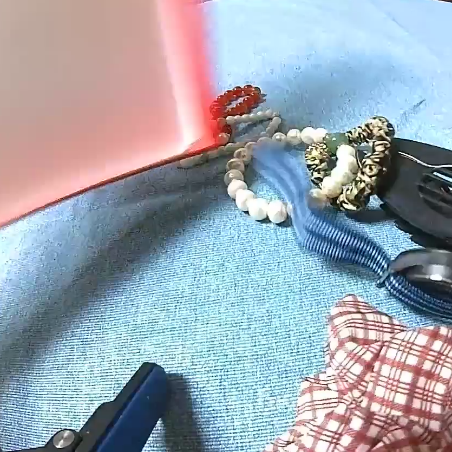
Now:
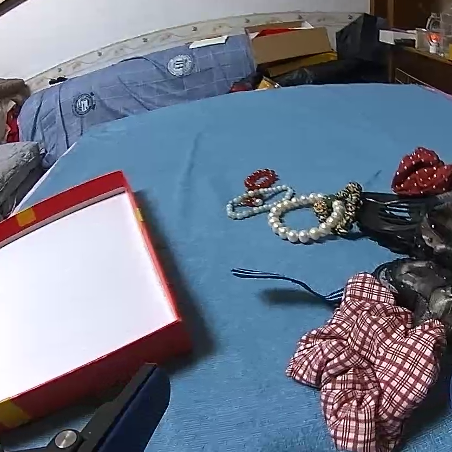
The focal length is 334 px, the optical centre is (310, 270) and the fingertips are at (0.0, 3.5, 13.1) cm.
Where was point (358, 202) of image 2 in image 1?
[384, 158]
